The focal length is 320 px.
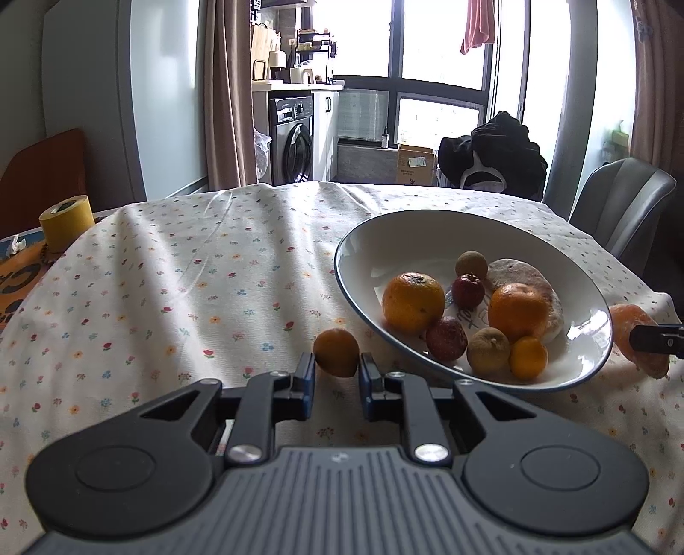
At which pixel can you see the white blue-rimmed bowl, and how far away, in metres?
(462, 226), 0.280 metres

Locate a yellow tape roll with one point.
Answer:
(67,217)

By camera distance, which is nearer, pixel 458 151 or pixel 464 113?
pixel 458 151

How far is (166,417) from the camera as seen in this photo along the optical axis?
0.244ft

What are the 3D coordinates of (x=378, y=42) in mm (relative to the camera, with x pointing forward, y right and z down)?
(2152, 348, -2104)

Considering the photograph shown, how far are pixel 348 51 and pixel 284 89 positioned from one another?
135.3cm

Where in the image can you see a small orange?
(337, 350)

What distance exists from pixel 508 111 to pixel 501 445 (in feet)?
7.968

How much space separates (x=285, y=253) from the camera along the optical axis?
0.903ft

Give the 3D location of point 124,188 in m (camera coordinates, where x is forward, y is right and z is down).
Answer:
(0.756, -0.632, -0.286)

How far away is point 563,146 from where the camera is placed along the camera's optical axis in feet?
3.130

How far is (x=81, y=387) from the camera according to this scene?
14.6 cm

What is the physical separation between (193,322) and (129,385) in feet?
0.212

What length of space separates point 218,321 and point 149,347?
0.052 meters

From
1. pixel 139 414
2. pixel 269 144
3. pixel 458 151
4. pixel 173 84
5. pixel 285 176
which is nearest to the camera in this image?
pixel 139 414

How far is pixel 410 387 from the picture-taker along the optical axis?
0.092 meters

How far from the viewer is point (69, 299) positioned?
213 millimetres

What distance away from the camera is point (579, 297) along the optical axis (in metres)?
0.199

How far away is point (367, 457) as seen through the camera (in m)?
0.058

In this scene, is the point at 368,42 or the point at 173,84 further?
the point at 368,42
